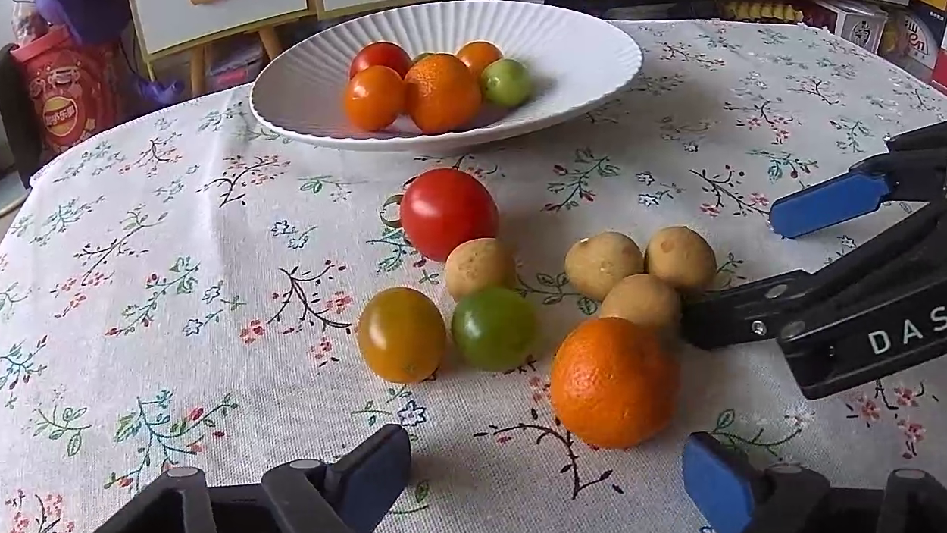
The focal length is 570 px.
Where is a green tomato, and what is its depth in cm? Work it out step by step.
Location: (493, 324)
Edge pixels: (453, 338), (535, 321)
Size in pixels = √((535 - 453)² + (338 - 321)²) = 84 px
Physical size ≈ 2.5 cm
Depth = focal length × physical size / size in pixels = 570 × 2.5 / 84 = 17.0 cm
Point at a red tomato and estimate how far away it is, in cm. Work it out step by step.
Location: (447, 208)
Edge pixels: (404, 231), (487, 191)
Size in pixels = √((487 - 404)² + (231 - 191)²) = 92 px
Physical size ≈ 3.3 cm
Depth = focal length × physical size / size in pixels = 570 × 3.3 / 92 = 20.4 cm
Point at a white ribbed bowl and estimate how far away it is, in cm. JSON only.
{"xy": [577, 58], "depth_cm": 29.7}
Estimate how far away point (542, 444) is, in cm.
15.9
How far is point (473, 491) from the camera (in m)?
0.147
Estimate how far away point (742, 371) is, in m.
0.177
